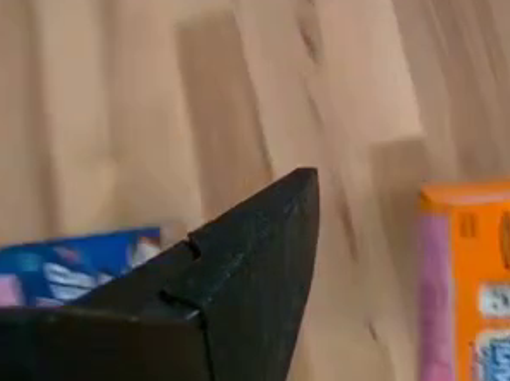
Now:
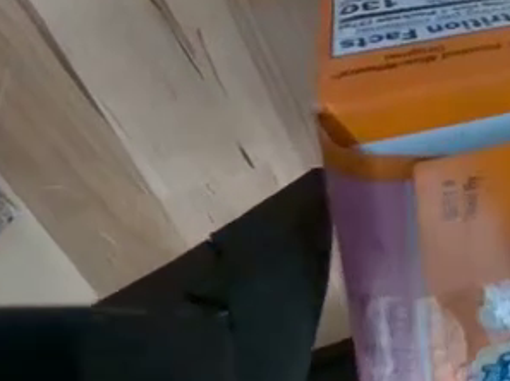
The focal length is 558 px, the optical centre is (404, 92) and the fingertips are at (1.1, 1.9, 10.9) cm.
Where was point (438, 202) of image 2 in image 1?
[458, 227]
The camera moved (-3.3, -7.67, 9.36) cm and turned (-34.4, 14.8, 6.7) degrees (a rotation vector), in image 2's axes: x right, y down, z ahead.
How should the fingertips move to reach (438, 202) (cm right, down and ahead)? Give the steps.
In image 1: (458, 227)
Lens distortion: small
Corrected for the turn = (458, 227) rotated by (34.4, -14.8, -6.7) degrees = (303, -120)
Disparity in y = -120 - 202 = -322 px
Pixels from centre = -120 - 92 = -212 px
Depth = (focal length * move down - pixels from centre * move ahead) / disparity = (558 * (-7.67) - (-212) * 9.36) / (-322) = (-4279.86 - (-1984.32)) / (-322) = -2295.54 / (-322) = 7.1 cm
Right of the camera = (x - centre x) * depth / focal length = (438 - 404) * 7.1 / 558 = 0.4 cm
Down from the camera = (y - centre y) * depth / focal length = (202 - 92) * 7.1 / 558 = 1.4 cm
From the fingertips = (right, down, depth) - fingertips = (0.4, 1.4, 7.1) - (1.1, 1.9, 10.9) = (-0.7, -0.5, -3.8) cm
Would closing now pinch that exact spot? maybe
